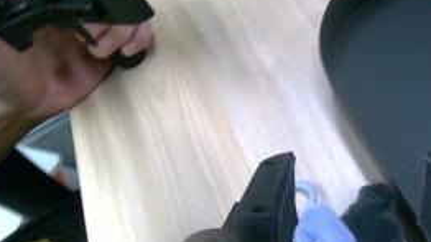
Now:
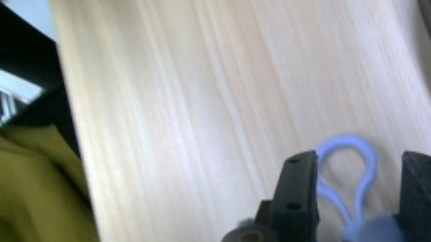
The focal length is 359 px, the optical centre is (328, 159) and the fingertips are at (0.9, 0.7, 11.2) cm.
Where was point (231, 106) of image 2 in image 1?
[210, 178]
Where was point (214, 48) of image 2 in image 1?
[198, 141]
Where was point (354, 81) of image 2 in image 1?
[297, 149]
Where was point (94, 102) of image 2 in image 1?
[101, 189]
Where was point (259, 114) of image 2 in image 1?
[231, 180]
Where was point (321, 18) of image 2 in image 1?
[272, 113]
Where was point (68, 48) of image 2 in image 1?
[84, 155]
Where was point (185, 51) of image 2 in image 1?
[175, 146]
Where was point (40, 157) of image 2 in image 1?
out of view
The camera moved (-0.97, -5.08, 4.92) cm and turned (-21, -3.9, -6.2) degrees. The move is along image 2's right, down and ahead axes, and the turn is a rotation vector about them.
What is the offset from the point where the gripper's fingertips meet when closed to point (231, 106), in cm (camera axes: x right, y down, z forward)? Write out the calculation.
Same point in image 1: (210, 178)
Lens distortion: small
Without the rotation = (210, 178) rotated by (21, 3.9, 6.2) degrees = (237, 31)
Shift in y = 31 - 106 = -75 px
Pixels from centre = 31 - 159 = -128 px
Depth = (focal length · move down - pixels from centre · move ahead) / shift = (359 · (-5.08) - (-128) · 4.92) / (-75) = (-1823.72 - (-629.76)) / (-75) = -1193.96 / (-75) = 15.9 cm
Right of the camera = (x - centre x) · depth / focal length = (231 - 328) · 15.9 / 359 = -4.3 cm
Down from the camera = (y - centre y) · depth / focal length = (106 - 159) · 15.9 / 359 = -2.3 cm
Offset = (right, down, depth) - fingertips = (-4.3, -2.3, 15.9) - (0.9, 0.7, 11.2) = (-5.2, -3.0, 4.7) cm
Between the fingers? no
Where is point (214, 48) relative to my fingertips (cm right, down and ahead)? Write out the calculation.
Same point in image 1: (198, 141)
Lens distortion: small
Without the rotation = (198, 141) rotated by (21, 3.9, 6.2) degrees = (224, -12)
Shift in y = -12 - 48 = -60 px
Pixels from centre = -12 - 159 = -171 px
Depth = (focal length · move down - pixels from centre · move ahead) / shift = (359 · (-5.08) - (-171) · 4.92) / (-60) = (-1823.72 - (-841.32)) / (-60) = -982.4 / (-60) = 16.4 cm
Right of the camera = (x - centre x) · depth / focal length = (214 - 328) · 16.4 / 359 = -5.2 cm
Down from the camera = (y - centre y) · depth / focal length = (48 - 159) · 16.4 / 359 = -5.1 cm
Offset = (right, down, depth) - fingertips = (-5.2, -5.1, 16.4) - (0.9, 0.7, 11.2) = (-6.1, -5.8, 5.2) cm
Between the fingers? no
